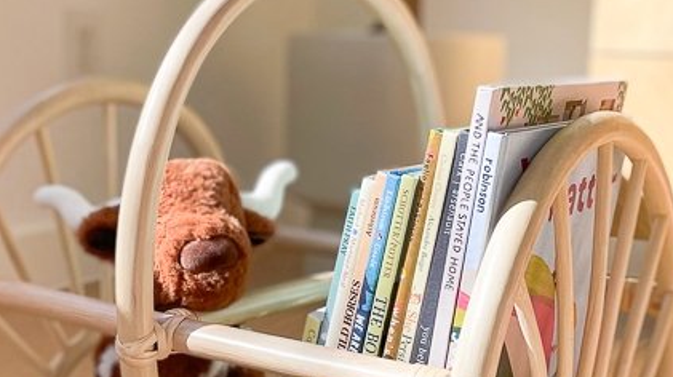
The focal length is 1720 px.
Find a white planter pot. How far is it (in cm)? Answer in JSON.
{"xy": [371, 103], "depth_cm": 193.3}
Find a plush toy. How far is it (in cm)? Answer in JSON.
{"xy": [194, 286], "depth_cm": 102.1}
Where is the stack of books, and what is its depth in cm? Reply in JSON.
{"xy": [418, 317], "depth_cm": 96.8}
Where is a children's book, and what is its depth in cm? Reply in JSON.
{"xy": [493, 190], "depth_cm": 92.3}
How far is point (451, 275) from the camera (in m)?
0.947
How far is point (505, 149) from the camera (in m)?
0.918
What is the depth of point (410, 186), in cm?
97.3
